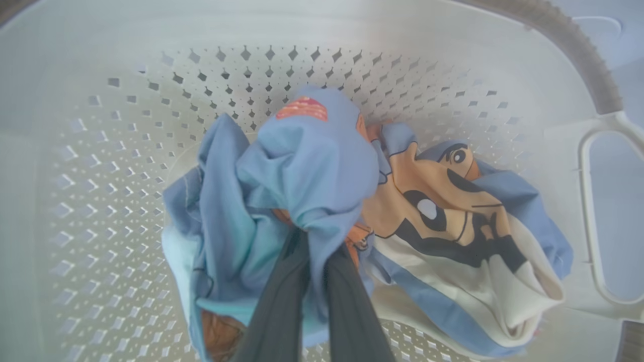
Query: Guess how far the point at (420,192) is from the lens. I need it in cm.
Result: 17.0 centimeters
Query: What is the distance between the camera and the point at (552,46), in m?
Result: 0.122 meters
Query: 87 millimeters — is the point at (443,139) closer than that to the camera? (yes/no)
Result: no
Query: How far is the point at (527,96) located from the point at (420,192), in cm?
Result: 8.6 centimeters
